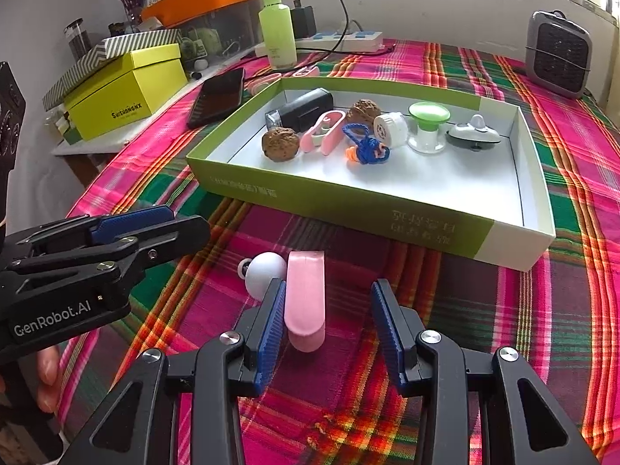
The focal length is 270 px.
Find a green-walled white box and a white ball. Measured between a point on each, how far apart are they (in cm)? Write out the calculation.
Green-walled white box: at (342, 206), depth ≈ 14.7 cm
White ball: at (266, 269), depth ≈ 12.7 cm
Offset across the image ≈ 4.9 cm
Depth offset = 14.7 - 12.7 = 2.0 cm
Distance = √(offset across the image² + depth offset²) = √(4.9² + 2.0²) = 5.3 cm
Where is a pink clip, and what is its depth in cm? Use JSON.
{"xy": [305, 302], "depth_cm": 11.2}
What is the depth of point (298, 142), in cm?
20.4
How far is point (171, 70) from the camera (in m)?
0.404
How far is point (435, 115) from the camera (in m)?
0.180
